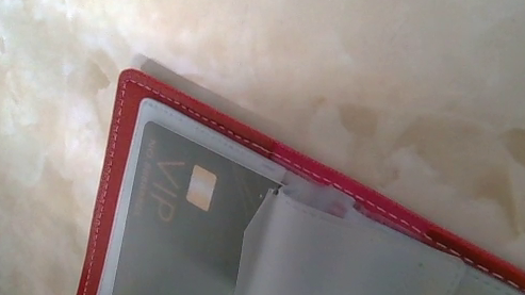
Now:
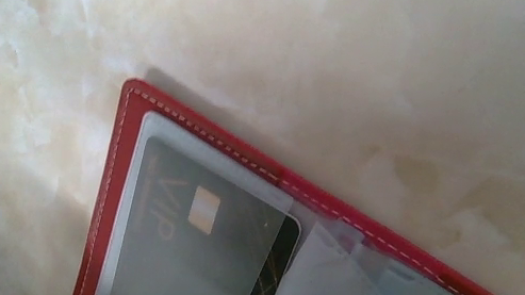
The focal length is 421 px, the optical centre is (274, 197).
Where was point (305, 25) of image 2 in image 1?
out of view
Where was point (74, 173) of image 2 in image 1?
[58, 149]
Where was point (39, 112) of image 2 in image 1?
[26, 94]
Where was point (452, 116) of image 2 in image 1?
[385, 63]
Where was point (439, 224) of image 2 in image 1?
[380, 164]
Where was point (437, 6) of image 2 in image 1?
out of view
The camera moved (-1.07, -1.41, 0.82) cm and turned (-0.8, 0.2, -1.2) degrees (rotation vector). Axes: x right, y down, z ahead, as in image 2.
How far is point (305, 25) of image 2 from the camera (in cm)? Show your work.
Match in image 1: out of view, so can't triangulate
Depth by eye ~ 9.7 cm
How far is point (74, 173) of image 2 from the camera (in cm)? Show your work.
Match in image 1: (58, 149)
Lens distortion: small
Corrected for the turn = (58, 149) rotated by (0.8, -0.2, 1.2) degrees = (57, 138)
Parallax in y = 138 - 173 = -35 px
Pixels from centre = 138 - 197 = -59 px
Depth = (focal length * move down - pixels from centre * move ahead) / parallax = (421 * (-1.41) - (-59) * 0.82) / (-35) = (-593.61 - (-48.38)) / (-35) = -545.23 / (-35) = 15.6 cm
